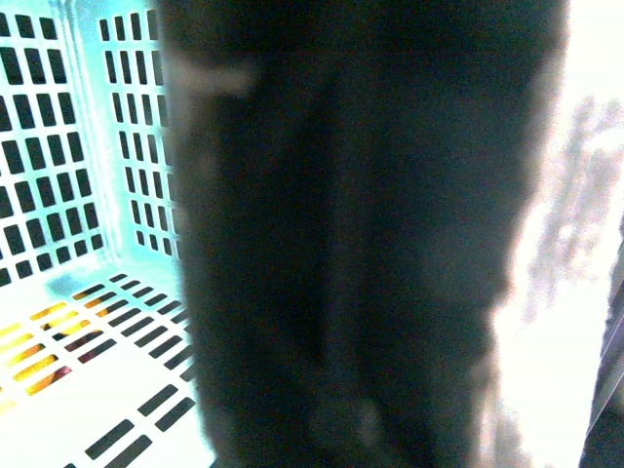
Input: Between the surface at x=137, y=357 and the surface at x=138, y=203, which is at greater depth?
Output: surface at x=138, y=203
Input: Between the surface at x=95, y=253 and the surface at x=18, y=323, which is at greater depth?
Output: surface at x=95, y=253
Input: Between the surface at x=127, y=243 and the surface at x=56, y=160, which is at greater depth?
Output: surface at x=127, y=243
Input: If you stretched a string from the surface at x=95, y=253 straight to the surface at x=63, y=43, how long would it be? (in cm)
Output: 16.0
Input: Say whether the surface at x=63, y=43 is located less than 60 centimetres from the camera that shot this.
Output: Yes.
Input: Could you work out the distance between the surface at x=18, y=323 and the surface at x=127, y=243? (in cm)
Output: 9.7
